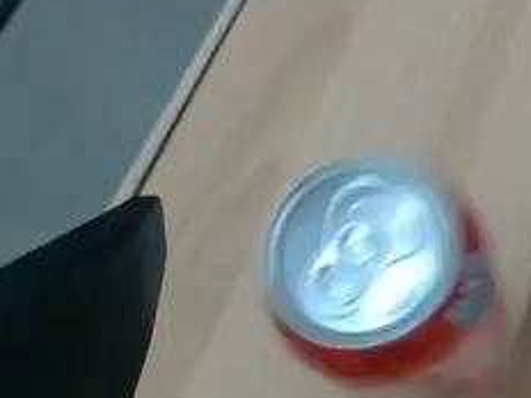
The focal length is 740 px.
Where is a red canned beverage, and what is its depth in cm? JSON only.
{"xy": [381, 287], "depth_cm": 20.6}
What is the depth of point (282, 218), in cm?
22.6
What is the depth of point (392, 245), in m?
0.21
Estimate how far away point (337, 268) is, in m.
0.21
